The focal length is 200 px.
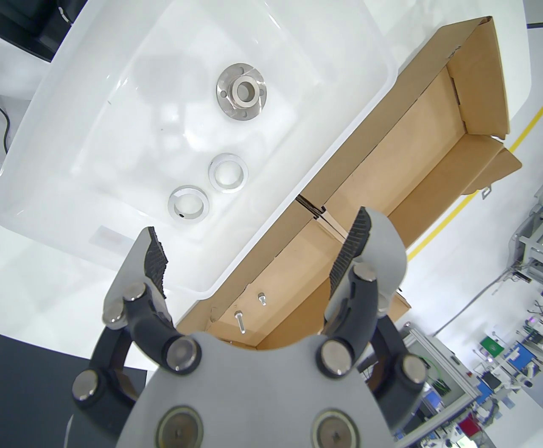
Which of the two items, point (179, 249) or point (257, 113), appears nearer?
point (257, 113)

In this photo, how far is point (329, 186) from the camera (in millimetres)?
258

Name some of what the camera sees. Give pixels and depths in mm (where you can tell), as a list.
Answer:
- flanged metal hub (242, 92): 211 mm
- bolt (239, 321): 381 mm
- clear tray (352, 123)
- shorter fastener (262, 298): 392 mm
- metal ring (228, 173)

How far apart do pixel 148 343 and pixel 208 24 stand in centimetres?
26.1

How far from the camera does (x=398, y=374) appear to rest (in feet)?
0.20

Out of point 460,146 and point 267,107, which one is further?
point 460,146

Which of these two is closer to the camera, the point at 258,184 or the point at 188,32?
the point at 188,32

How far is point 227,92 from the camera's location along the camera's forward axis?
21.3 centimetres

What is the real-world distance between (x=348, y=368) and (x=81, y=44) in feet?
0.68

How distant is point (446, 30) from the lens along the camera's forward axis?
0.789 ft

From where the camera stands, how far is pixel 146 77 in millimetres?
195

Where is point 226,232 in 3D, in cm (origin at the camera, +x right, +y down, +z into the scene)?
(-5.6, 2.5, 30.5)

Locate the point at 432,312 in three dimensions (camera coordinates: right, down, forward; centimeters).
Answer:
(204.8, 116.5, 231.6)

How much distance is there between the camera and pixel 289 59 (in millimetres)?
224

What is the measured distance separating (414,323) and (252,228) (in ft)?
9.78

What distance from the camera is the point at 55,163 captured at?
0.668ft

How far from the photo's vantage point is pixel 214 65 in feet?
0.68

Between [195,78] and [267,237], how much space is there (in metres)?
0.21
